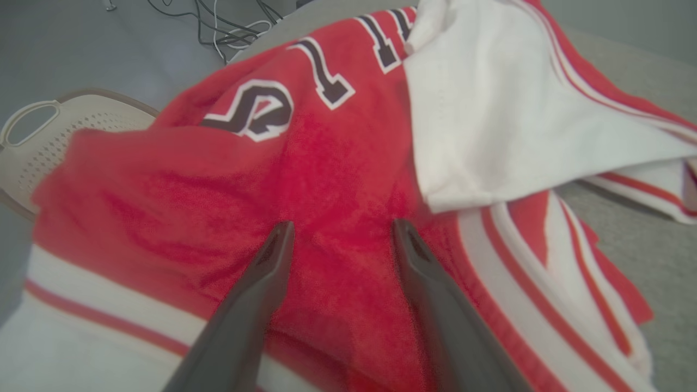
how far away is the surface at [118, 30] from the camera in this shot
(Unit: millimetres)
Close to 974 millimetres.
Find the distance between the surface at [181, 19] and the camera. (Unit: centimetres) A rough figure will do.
It's roughly 100 centimetres from the lens.
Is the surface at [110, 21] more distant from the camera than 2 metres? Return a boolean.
False
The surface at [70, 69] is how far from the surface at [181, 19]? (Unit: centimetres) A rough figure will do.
They're about 42 centimetres apart.
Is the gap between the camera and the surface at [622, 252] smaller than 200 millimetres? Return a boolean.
True
